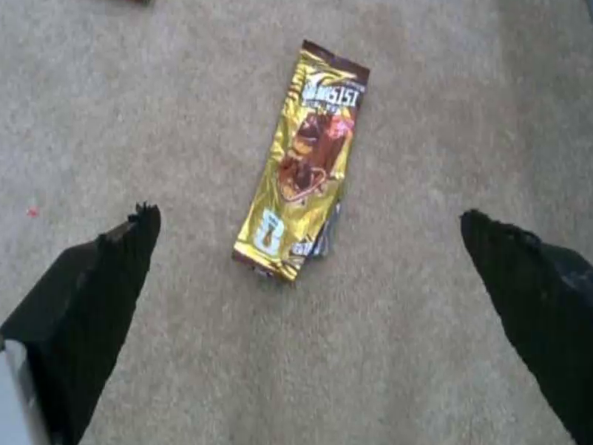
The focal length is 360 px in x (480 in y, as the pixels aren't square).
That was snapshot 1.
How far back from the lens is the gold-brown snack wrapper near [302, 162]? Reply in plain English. From the viewpoint of this photo, the gold-brown snack wrapper near [302, 162] is 0.342 meters away.
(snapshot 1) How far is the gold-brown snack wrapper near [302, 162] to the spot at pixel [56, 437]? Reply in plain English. From the gold-brown snack wrapper near [302, 162] to the spot at pixel [56, 437] it is 0.287 meters.
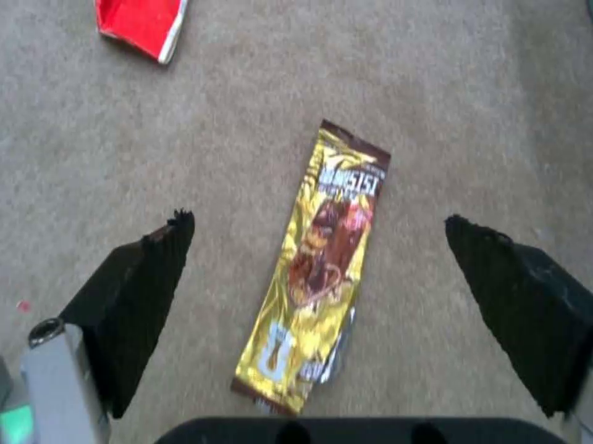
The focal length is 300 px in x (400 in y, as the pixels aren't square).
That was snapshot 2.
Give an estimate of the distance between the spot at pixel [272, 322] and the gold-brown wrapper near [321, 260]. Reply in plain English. As the crow flies, the spot at pixel [272, 322] to the gold-brown wrapper near [321, 260] is 0.063 meters.
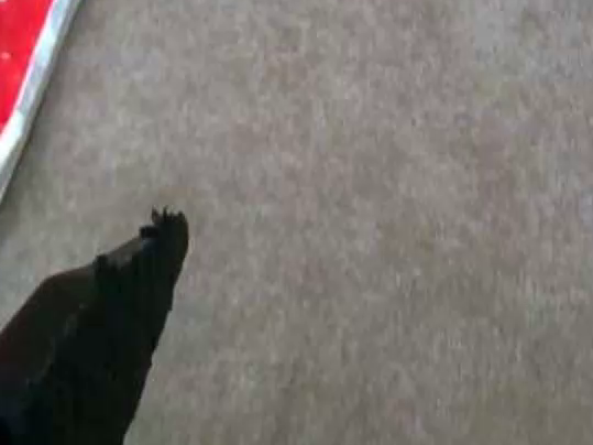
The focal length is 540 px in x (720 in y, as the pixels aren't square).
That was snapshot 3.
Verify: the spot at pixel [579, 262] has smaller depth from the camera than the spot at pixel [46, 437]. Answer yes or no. no
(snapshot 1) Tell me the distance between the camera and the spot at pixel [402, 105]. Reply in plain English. Looking through the camera, the spot at pixel [402, 105] is about 0.393 meters away.
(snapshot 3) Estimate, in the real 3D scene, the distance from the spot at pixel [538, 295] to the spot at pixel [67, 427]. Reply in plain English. From the spot at pixel [538, 295] to the spot at pixel [67, 427] it is 0.229 meters.
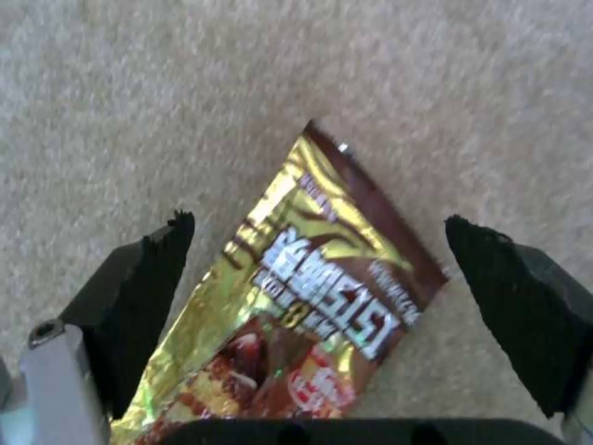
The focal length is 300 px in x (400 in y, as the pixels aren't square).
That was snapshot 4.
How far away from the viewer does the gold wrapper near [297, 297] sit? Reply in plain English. The z-distance from the camera to the gold wrapper near [297, 297] is 0.126 meters.
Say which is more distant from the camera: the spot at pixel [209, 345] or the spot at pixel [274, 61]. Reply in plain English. Between the spot at pixel [274, 61] and the spot at pixel [209, 345], the one that lies farther from the camera is the spot at pixel [274, 61].
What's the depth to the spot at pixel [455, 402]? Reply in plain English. Relative to the camera, the spot at pixel [455, 402] sits at a depth of 0.132 meters.
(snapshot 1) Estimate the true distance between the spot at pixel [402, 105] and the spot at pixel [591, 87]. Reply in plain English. The 3D distance between the spot at pixel [402, 105] and the spot at pixel [591, 87] comes to 0.234 meters.
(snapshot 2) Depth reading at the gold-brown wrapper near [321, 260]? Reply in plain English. The gold-brown wrapper near [321, 260] has a depth from the camera of 0.267 meters.
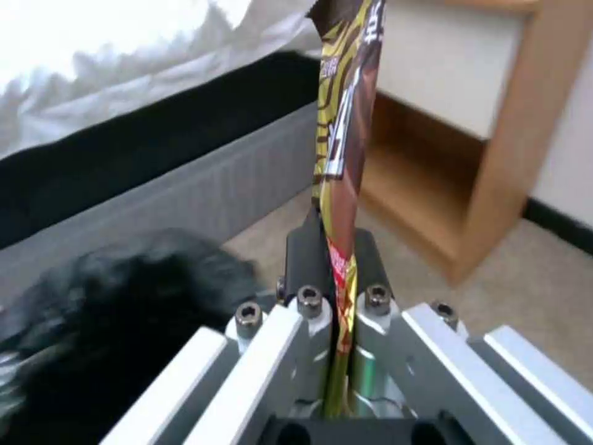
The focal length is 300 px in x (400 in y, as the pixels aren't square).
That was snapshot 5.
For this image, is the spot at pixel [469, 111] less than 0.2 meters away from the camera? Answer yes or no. no
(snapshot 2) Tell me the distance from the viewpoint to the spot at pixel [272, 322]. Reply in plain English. The depth at the spot at pixel [272, 322] is 0.230 meters.
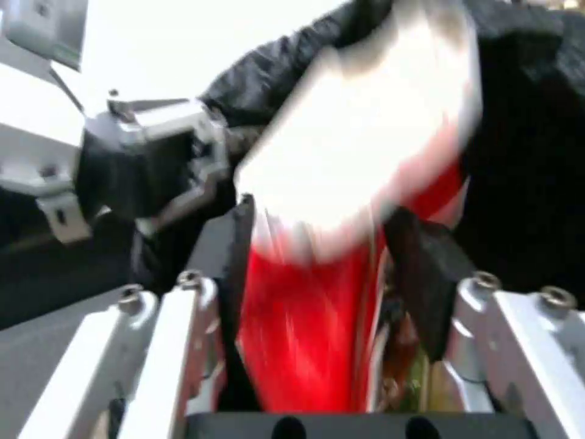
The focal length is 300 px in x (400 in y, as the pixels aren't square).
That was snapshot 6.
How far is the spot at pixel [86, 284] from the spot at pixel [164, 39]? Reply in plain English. The direct distance between the spot at pixel [86, 284] and the spot at pixel [164, 39] works out to 0.370 meters.
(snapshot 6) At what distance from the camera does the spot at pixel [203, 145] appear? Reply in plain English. The depth of the spot at pixel [203, 145] is 0.202 meters.
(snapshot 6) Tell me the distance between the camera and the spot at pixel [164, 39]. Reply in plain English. The estimated depth of the spot at pixel [164, 39] from the camera is 0.465 meters.
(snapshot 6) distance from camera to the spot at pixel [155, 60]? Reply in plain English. The z-distance from the camera to the spot at pixel [155, 60] is 0.464 meters.
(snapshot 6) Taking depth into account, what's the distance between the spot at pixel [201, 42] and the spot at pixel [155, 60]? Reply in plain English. From the spot at pixel [201, 42] to the spot at pixel [155, 60] it is 0.074 meters.
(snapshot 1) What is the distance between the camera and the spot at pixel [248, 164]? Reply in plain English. From where the picture was taken, the spot at pixel [248, 164] is about 0.341 meters away.
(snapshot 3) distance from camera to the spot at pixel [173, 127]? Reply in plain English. The distance between the lens and the spot at pixel [173, 127] is 0.292 meters.
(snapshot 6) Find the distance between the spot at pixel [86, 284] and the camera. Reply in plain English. As far as I can tell, the spot at pixel [86, 284] is 0.561 meters from the camera.
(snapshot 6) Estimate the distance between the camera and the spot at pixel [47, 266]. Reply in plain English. Along the camera's viewing axis, the spot at pixel [47, 266] is 0.529 meters out.
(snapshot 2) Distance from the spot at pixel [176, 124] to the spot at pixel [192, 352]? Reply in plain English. The distance of the spot at pixel [192, 352] from the spot at pixel [176, 124] is about 0.184 meters.
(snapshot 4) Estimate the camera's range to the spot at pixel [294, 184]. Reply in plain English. Relative to the camera, the spot at pixel [294, 184] sits at a depth of 0.126 meters.
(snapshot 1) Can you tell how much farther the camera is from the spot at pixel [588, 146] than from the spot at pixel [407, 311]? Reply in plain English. Relative to the spot at pixel [407, 311], the spot at pixel [588, 146] is further back by 0.093 meters.
